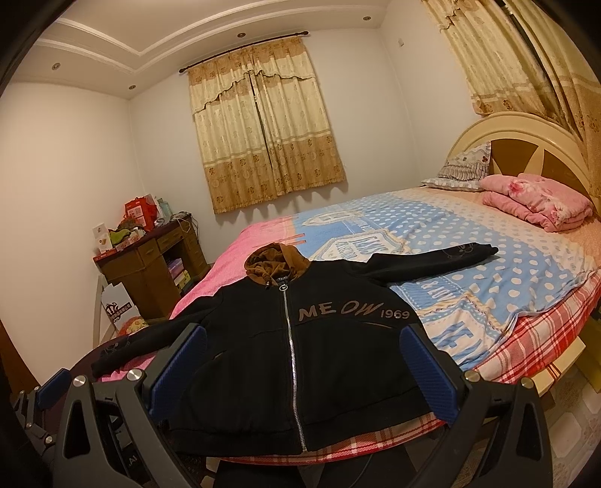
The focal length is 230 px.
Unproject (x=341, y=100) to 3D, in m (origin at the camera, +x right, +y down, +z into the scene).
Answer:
(0.410, -1.764, 2.146)

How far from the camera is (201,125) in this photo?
84.34 inches

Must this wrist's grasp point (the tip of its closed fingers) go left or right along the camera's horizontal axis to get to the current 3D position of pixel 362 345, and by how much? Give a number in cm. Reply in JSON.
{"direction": "right", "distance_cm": 9.6}

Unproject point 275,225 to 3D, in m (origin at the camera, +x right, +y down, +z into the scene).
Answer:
(-0.194, -0.199, 1.492)

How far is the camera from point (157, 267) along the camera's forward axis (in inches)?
67.19

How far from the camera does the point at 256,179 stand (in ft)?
7.88

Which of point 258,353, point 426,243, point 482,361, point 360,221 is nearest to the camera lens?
point 482,361

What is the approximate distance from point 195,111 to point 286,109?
107.1cm

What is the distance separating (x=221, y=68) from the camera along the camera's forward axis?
6.229 feet

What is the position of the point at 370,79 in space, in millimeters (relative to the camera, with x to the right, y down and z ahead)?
(770, -2084, 2049)

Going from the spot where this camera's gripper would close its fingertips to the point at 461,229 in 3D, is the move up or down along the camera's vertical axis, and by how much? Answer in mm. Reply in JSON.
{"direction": "up", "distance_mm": 135}

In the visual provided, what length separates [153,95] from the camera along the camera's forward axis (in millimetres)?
1924

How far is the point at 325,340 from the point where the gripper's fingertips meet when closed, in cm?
30.1

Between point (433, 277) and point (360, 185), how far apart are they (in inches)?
84.13

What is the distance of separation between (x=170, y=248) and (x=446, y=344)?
2.28m

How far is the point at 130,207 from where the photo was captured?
1.89 meters

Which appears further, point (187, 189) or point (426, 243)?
point (187, 189)

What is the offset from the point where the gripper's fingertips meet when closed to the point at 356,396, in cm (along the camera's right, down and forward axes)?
(7.2, 16.4, 15.1)

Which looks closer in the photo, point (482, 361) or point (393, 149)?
point (482, 361)

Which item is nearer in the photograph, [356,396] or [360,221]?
[356,396]

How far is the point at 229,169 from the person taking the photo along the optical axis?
234.6cm

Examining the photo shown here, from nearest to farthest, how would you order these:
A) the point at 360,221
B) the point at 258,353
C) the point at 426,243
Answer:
the point at 258,353, the point at 426,243, the point at 360,221

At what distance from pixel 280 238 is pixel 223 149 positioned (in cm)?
174.1

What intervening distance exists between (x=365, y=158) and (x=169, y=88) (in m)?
2.61

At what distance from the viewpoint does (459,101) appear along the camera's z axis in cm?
129.9

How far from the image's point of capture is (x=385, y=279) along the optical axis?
1.801ft

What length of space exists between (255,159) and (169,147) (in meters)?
1.13
